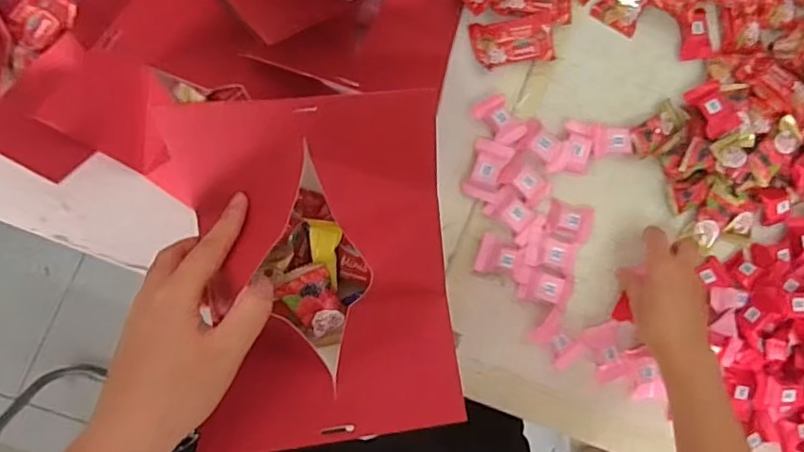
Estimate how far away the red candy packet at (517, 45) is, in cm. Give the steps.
Endpoints: (471, 47), (554, 36)
Real span: about 8.0 cm
Apparent span = sqrt((554 - 471)^2 + (47 - 36)^2) = 84 px
Focal length: about 560 px
Distance = focal length * real span / apparent span = 560 * 8.0 / 84 = 53.3 cm
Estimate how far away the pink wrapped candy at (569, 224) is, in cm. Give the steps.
Endpoints: (546, 216), (591, 227)
Real span: about 4.4 cm
Apparent span = sqrt((591 - 546)^2 + (227 - 216)^2) = 46 px
Distance = focal length * real span / apparent span = 560 * 4.4 / 46 = 53.6 cm
